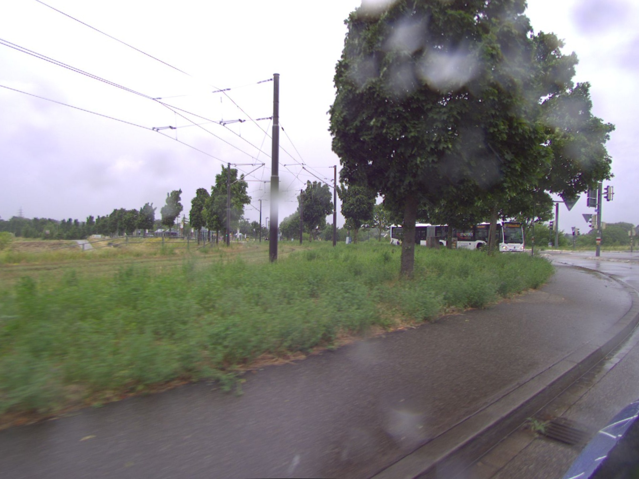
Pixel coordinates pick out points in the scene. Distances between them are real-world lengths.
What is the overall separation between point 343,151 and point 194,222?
5103cm

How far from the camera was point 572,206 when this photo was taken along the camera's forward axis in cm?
1954

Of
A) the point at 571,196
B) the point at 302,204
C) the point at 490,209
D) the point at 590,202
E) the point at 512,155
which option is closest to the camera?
the point at 512,155

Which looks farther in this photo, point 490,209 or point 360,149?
point 490,209

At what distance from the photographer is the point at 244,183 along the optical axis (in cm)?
4223

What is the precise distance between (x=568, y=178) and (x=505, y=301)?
1092cm

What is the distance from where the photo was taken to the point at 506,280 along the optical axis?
7522 millimetres

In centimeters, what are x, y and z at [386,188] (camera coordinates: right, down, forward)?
(149, -110, 899)

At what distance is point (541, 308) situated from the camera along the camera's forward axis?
727 centimetres

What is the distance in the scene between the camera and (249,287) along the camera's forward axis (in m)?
6.60

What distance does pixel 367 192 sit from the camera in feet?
30.3

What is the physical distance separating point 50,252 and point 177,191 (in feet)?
192

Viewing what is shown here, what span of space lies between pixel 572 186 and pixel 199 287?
16516 mm

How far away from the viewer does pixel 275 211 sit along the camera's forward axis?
15.0 meters

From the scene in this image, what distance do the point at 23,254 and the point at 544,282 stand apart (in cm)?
1737

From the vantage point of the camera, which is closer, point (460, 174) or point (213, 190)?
point (460, 174)

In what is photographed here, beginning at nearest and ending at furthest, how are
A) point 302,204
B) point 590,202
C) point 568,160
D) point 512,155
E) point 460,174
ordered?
point 460,174 < point 512,155 < point 568,160 < point 590,202 < point 302,204

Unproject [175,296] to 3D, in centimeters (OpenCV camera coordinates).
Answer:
(-233, 89, 628)

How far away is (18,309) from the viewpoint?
16.5 ft

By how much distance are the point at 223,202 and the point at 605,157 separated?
31.6m

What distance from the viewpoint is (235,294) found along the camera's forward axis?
6.41 meters

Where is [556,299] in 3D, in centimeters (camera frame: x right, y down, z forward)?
(469, 116, 824)

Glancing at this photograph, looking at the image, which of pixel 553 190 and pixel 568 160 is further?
pixel 553 190
